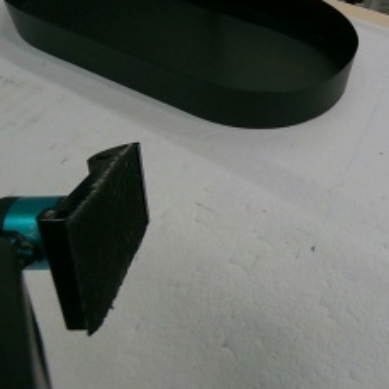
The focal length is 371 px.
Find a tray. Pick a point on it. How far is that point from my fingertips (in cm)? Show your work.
Where the fingertips would meet: at (278, 206), depth ≈ 11.2 cm
Tray: at (247, 101), depth ≈ 22.5 cm
Forward = object depth - fingertip depth = 22.5 - 11.2 = 11.3 cm
Right of the fingertips ≈ -1.0 cm
Down from the fingertips ≈ -5.7 cm
Straight-line distance = sqrt(forward^2 + right^2 + down^2) = sqrt(11.3^2 + (-1.0)^2 + (-5.7)^2) = 12.7 cm
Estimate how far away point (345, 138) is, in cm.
24.0
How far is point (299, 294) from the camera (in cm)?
16.9
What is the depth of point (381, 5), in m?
1.853
